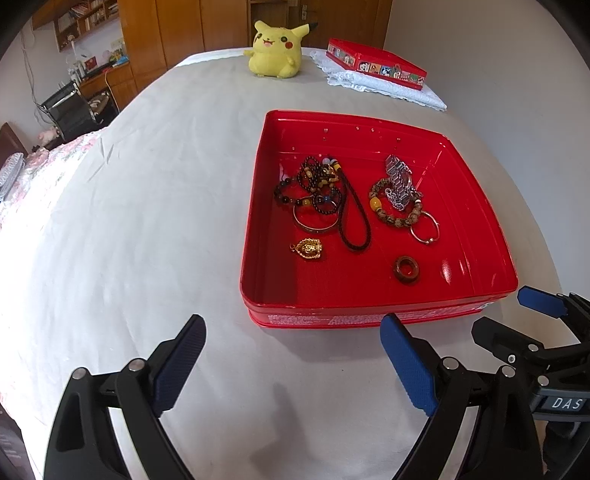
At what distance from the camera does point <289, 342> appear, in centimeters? 17.8 cm.
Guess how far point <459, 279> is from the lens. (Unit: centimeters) 21.6 cm.
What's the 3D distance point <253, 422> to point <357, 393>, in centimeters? 8.8 cm.
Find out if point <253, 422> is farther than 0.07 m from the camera Yes.
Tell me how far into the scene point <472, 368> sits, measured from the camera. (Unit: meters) 0.161 m.
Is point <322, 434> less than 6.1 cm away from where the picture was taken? No.
